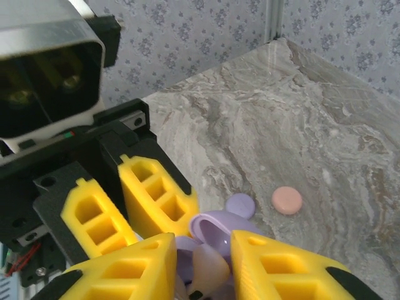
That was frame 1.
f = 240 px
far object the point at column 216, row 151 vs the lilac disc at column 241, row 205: the point at column 216, row 151
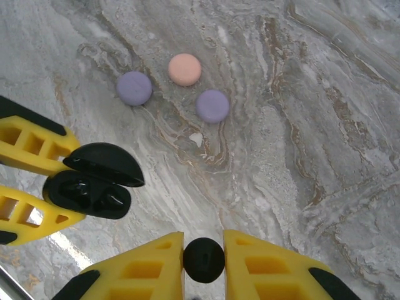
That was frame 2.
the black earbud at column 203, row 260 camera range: 3 in
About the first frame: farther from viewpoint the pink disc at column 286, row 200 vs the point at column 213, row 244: the pink disc at column 286, row 200
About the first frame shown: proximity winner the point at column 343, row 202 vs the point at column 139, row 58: the point at column 343, row 202
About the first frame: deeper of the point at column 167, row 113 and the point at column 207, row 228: the point at column 167, row 113
